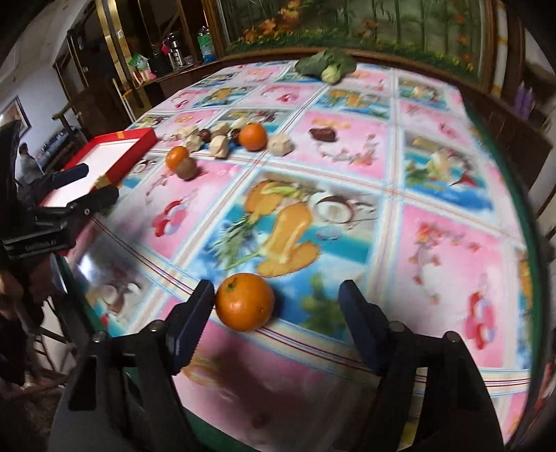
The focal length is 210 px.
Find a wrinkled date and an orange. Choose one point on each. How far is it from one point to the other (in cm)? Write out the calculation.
Wrinkled date: at (327, 134), depth ≈ 22.1 cm
Orange: at (244, 303), depth ≈ 10.5 cm
Offset across the image ≈ 16.4 cm
Depth offset = 22.1 − 10.5 = 11.6 cm
Straight-line distance = √(offset across the image² + depth offset²) = √(16.4² + 11.6²) = 20.1 cm
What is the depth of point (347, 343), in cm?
10.8
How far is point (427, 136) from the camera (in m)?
0.225
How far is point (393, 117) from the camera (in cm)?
26.0
